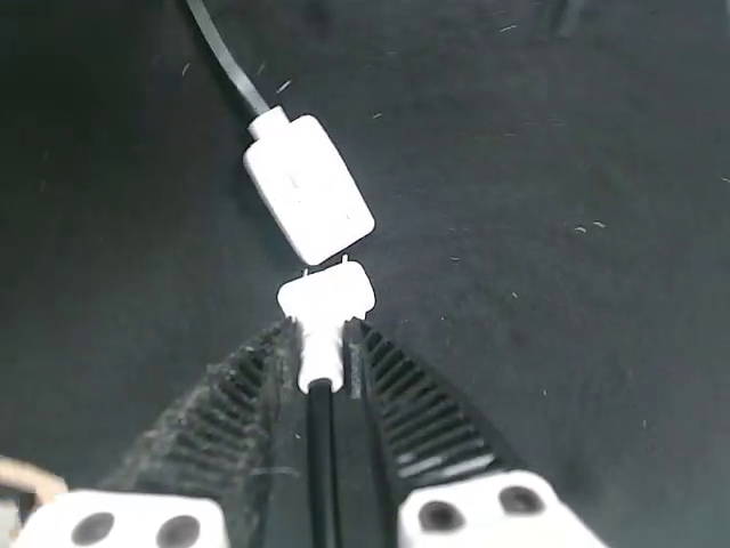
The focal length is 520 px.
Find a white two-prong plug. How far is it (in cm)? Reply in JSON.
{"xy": [327, 299], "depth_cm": 13.8}
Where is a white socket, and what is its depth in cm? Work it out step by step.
Pixel: (310, 188)
Edges: (263, 114), (344, 248)
Size in pixels = √((344 - 263)² + (248 - 114)²) = 157 px
Actual size ≈ 5.7 cm
Depth = focal length · actual size / size in pixels = 520 · 5.7 / 157 = 18.9 cm
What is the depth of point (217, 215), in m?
0.20
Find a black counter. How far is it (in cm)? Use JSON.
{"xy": [570, 171], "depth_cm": 24.0}
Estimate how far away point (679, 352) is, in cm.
28.2
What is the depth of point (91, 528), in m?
0.07
